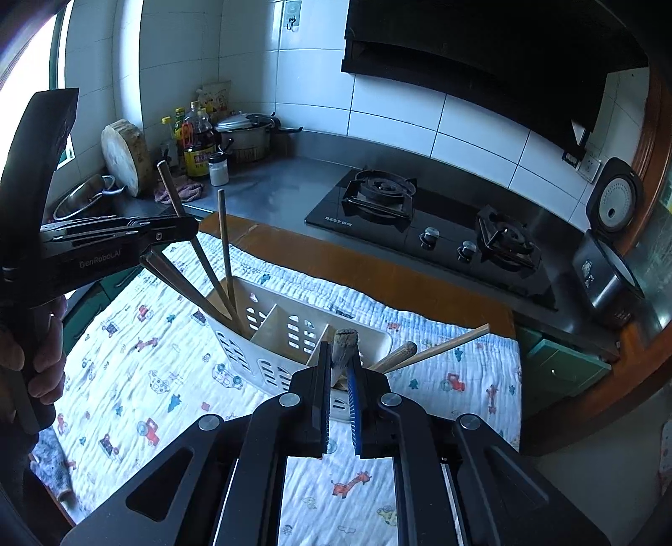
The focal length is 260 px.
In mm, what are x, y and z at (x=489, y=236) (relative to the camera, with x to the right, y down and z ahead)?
(455, -146, 655)

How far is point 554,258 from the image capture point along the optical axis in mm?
703

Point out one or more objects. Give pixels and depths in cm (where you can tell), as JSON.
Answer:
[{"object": "cloth", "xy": [147, 378], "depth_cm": 30.3}, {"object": "caddy", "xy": [269, 370], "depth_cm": 25.4}, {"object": "window", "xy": [25, 63]}, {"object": "rough-topped stick", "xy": [345, 339]}]

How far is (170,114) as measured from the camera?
69.9cm

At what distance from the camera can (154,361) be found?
0.33m

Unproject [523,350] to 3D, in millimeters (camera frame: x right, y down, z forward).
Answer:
(525, 179, 562)

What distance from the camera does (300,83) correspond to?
30.53 inches

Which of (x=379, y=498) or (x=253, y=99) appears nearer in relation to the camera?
(x=379, y=498)

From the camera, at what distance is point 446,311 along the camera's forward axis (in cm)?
47.0

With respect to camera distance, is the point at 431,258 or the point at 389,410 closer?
the point at 389,410

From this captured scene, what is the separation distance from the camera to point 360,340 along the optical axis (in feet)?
0.86

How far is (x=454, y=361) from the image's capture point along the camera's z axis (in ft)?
1.27

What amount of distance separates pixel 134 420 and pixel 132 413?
0.043ft

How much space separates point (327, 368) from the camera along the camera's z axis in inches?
3.98

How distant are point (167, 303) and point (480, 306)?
2.054ft

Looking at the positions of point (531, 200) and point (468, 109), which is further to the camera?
point (531, 200)

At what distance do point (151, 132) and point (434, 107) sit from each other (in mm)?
1035

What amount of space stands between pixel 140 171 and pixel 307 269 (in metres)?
0.65
